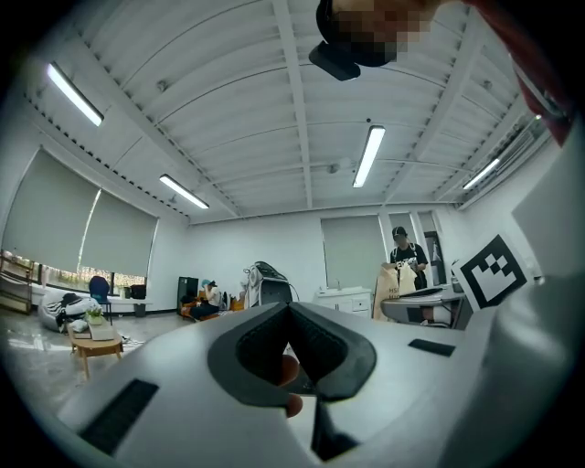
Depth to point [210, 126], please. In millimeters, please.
Approx. 1345 mm
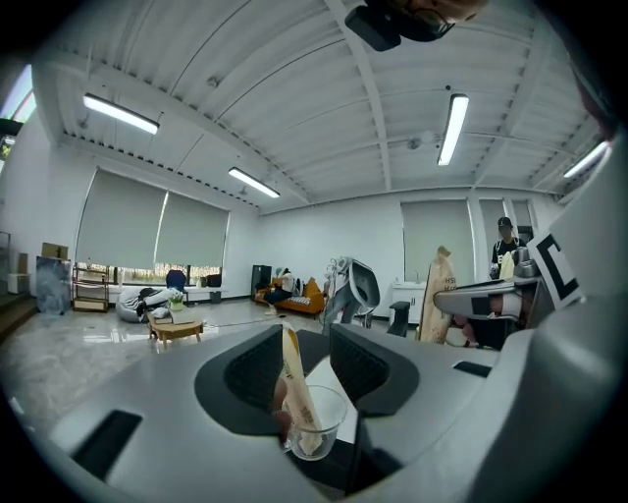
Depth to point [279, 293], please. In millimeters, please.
Approx. 2981 mm
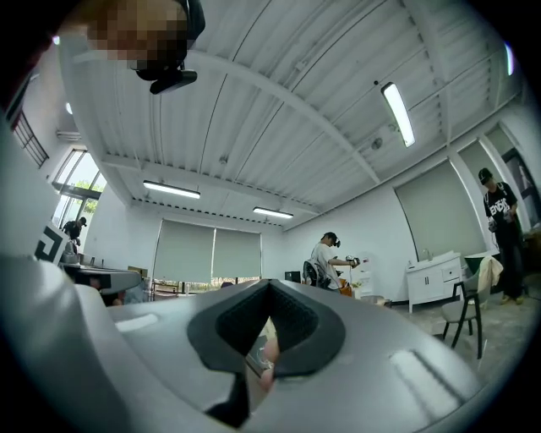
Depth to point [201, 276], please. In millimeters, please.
Approx. 3391 mm
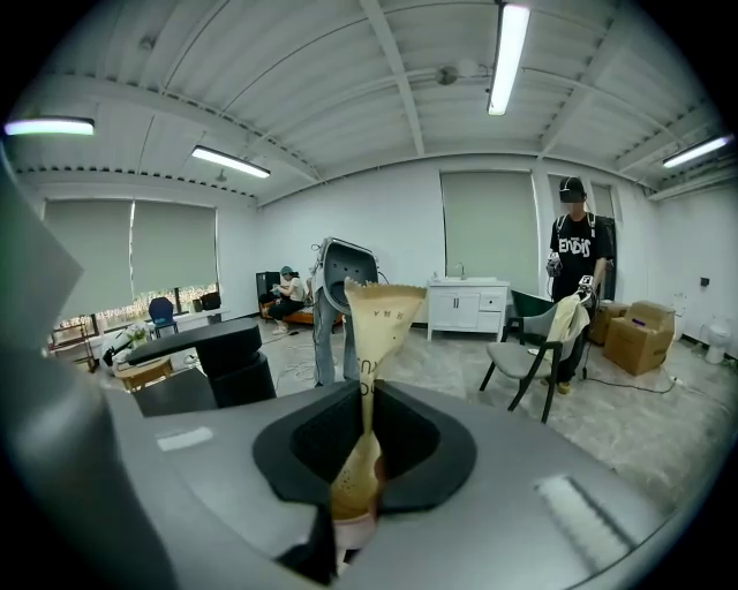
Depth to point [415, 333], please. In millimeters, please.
Approx. 2503 mm
